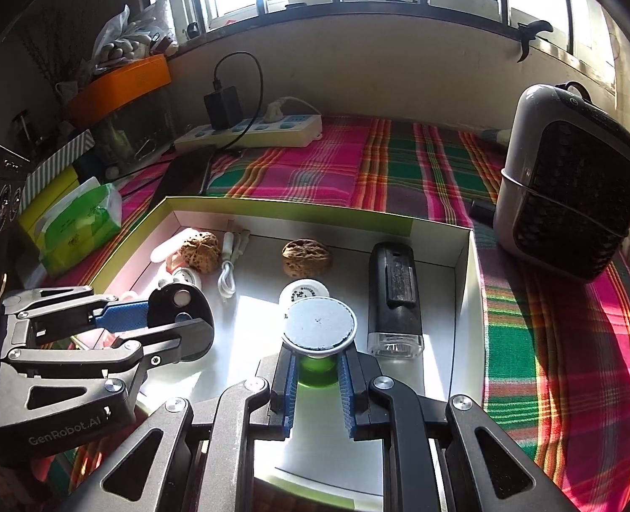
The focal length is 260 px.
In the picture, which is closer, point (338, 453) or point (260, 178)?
point (338, 453)

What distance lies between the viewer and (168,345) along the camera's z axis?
103 millimetres

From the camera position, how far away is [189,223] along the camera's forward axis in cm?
21.5

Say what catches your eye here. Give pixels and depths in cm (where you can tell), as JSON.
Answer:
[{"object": "green-bodied capped jar", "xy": [319, 323], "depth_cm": 10.6}, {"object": "white jar", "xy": [303, 292]}]

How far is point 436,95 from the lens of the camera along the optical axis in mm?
331

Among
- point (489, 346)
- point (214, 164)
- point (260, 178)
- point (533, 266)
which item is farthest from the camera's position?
point (214, 164)

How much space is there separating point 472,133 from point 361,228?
0.348 meters

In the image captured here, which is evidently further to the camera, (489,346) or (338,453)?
(489,346)

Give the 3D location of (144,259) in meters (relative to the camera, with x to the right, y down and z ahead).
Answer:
(-0.146, 0.002, 0.187)

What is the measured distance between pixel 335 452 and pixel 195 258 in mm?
143

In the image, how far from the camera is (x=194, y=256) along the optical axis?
16.0cm

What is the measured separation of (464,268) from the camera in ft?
0.446

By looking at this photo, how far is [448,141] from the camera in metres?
0.314

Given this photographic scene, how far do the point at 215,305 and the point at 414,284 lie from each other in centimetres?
12.3

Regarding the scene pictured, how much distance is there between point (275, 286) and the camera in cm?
16.4

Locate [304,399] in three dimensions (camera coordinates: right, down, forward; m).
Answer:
(-0.005, 0.071, 0.115)

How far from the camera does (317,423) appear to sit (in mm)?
105

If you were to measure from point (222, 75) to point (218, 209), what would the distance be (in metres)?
0.395
